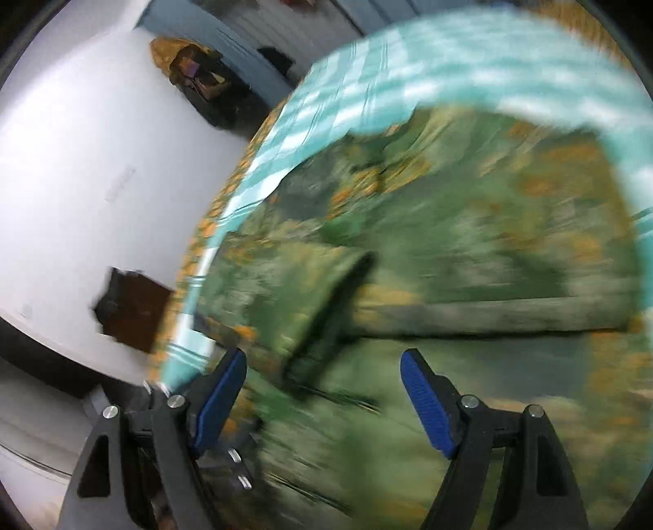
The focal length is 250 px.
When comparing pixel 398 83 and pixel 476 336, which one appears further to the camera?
pixel 398 83

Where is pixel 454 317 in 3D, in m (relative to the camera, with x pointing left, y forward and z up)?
(-0.088, 0.150, -0.025)

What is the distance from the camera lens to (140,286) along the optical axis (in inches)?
43.75

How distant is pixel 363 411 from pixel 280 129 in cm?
82.6

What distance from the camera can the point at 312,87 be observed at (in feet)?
2.633

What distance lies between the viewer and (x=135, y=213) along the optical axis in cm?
146.8

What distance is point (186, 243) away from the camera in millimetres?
1851

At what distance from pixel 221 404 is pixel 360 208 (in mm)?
238

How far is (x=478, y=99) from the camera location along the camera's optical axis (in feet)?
0.855

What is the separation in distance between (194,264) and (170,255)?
4.782 ft

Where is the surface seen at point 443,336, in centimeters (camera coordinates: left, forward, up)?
(-8.1, 15.1, -3.7)

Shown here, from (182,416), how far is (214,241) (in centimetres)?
57.3

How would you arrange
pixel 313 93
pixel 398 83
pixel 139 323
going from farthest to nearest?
1. pixel 139 323
2. pixel 313 93
3. pixel 398 83

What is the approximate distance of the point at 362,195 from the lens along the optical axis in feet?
0.930

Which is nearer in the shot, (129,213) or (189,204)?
(129,213)

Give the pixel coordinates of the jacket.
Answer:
(449, 244)

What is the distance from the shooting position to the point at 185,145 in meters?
1.778

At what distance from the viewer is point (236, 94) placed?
5.729ft
